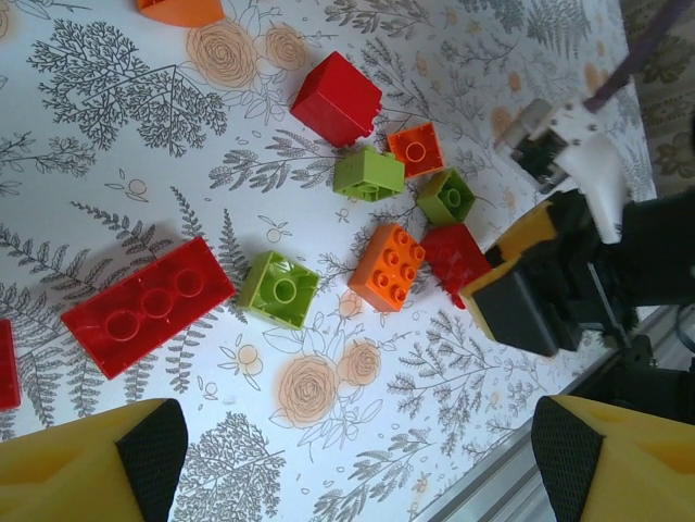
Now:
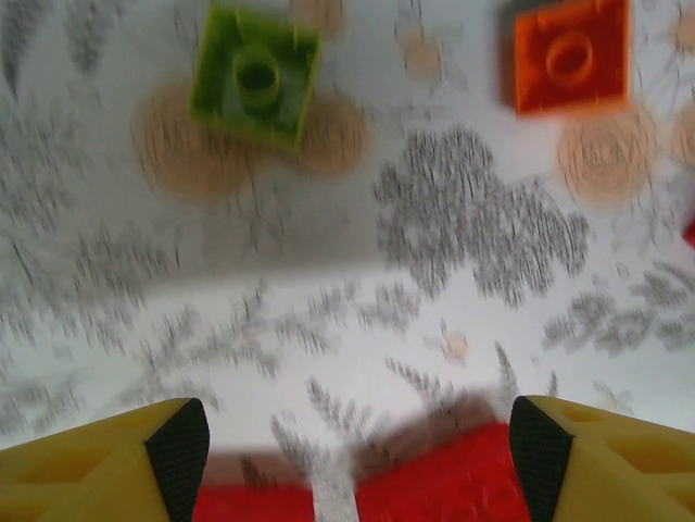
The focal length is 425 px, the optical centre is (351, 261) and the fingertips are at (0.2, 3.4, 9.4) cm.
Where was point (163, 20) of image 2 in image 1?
out of view
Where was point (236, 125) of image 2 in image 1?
out of view
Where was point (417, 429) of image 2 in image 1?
[115, 257]
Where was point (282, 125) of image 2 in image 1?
out of view
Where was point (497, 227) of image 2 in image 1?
[151, 97]
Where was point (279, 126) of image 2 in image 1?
out of view
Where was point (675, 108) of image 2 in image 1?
[262, 29]
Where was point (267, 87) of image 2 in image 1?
out of view
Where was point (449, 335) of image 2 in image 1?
[127, 180]
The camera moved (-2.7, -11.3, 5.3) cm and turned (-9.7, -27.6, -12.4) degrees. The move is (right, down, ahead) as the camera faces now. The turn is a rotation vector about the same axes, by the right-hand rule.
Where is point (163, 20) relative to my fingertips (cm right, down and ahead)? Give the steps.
Same point in image 1: out of view, so can't triangulate
Estimated depth ≈ 13.1 cm
Right of the camera ≈ -5.9 cm
Down from the camera ≈ -7.6 cm
From the fingertips = (right, down, depth) - fingertips = (-5.9, -7.6, 13.1) - (0.2, 3.4, 9.4) = (-6.1, -11.0, 3.7) cm
Between the fingers? no
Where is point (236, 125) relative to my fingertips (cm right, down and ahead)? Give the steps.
Same point in image 1: out of view, so can't triangulate
Estimated depth ≈ 11.8 cm
Right of the camera = (x - centre x) · depth / focal length = (236 - 351) · 11.8 / 425 = -3.2 cm
Down from the camera = (y - centre y) · depth / focal length = (125 - 261) · 11.8 / 425 = -3.8 cm
From the fingertips = (right, down, depth) - fingertips = (-3.2, -3.8, 11.8) - (0.2, 3.4, 9.4) = (-3.4, -7.2, 2.4) cm
Between the fingers? no
